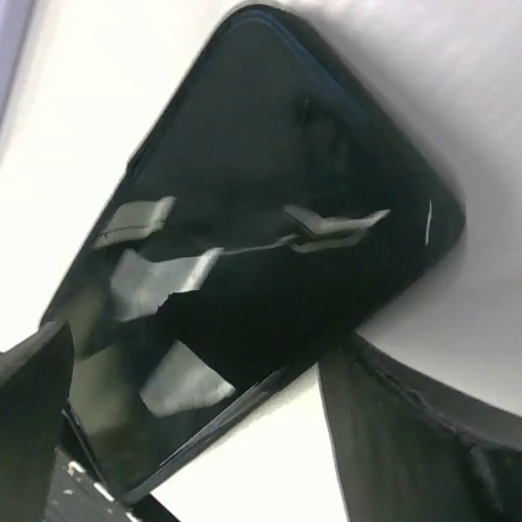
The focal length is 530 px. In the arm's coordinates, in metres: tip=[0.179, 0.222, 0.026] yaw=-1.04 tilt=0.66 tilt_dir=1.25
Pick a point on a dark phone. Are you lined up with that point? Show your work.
Dark phone: pixel (257, 223)
Spot straight below the gripper: (204, 321)
Gap right in the image ≈ 0.016 m
Gap up in the image ≈ 0.033 m
Image right, in the arm's axes = (cos(yaw), sin(yaw)) = (cos(-1.04), sin(-1.04)) = (0.506, -0.862)
Image up, in the arm's axes = (-sin(yaw), cos(yaw)) = (0.862, 0.506)
Move = gap right · image right + gap up · image up = 0.016 · (0.506, -0.862) + 0.033 · (0.862, 0.506) = (0.037, 0.003) m
New position = tip + move = (0.179, 0.222) + (0.037, 0.003) = (0.216, 0.225) m
Length of the move = √(0.037² + 0.003²) = 0.037 m
Lined up (within 0.02 m)? 0.037 ≥ 0.02, so no
